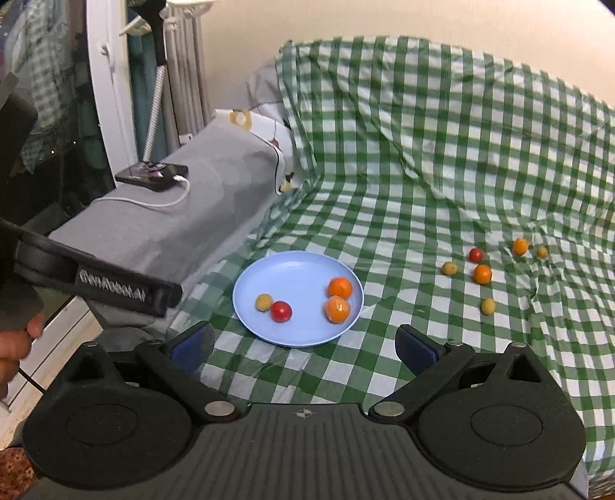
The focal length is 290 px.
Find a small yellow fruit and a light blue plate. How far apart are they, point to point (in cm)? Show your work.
Small yellow fruit: pixel (487, 306), depth ≈ 40.8 cm
Light blue plate: pixel (295, 276), depth ≈ 48.4 cm
Gap in the image plane ≈ 32.6 cm
Depth gap = 48.4 − 40.8 = 7.6 cm
Straight-line distance = √(gap in the image plane² + depth gap²) = √(32.6² + 7.6²) = 33.5 cm
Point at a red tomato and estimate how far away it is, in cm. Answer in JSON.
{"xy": [280, 309], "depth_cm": 40.1}
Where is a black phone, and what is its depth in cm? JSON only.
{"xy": [154, 176], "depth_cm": 43.3}
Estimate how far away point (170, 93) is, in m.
0.78
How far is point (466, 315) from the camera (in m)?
0.41
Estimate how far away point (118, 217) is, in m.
0.36
